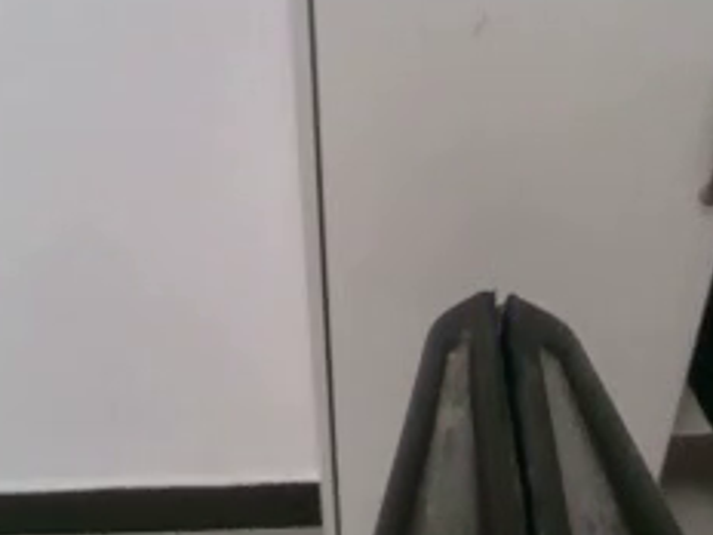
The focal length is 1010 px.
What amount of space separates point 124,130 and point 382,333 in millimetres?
385

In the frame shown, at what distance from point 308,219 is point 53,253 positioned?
487mm

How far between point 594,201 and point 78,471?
80.5 cm

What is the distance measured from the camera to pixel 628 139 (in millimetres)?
632

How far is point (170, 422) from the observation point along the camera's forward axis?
46.61 inches

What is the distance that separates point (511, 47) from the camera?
0.593 metres

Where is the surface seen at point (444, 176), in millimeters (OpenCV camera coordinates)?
(56, -56, 639)

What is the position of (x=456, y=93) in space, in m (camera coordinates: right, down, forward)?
(0.060, -0.101, 0.607)

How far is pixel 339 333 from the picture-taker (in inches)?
27.67

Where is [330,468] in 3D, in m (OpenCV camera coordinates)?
(-0.019, 0.158, 0.785)

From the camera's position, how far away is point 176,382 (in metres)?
1.149

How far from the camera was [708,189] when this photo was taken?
2.121 ft

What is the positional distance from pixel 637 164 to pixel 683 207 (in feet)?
0.166

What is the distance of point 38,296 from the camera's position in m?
1.075

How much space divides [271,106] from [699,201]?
42.6 centimetres

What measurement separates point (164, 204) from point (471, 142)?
464mm

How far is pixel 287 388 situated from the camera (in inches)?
45.70

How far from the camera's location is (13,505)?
1.238 m
